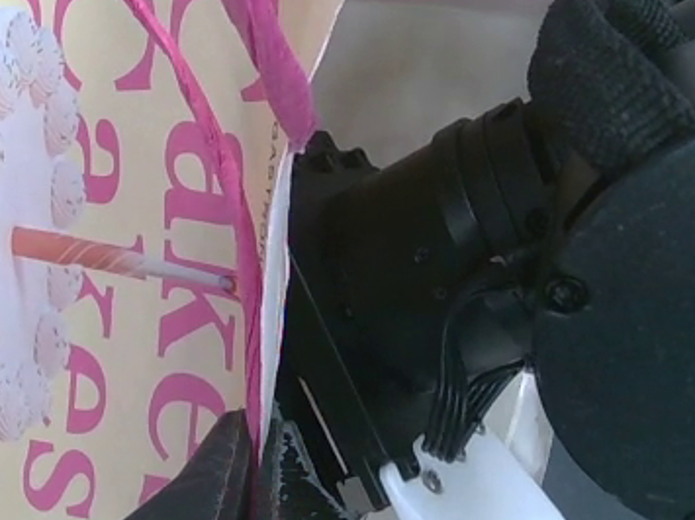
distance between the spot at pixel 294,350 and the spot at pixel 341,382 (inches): 0.5
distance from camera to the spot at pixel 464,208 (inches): 6.7
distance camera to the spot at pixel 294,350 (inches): 7.2
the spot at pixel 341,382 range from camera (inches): 7.0
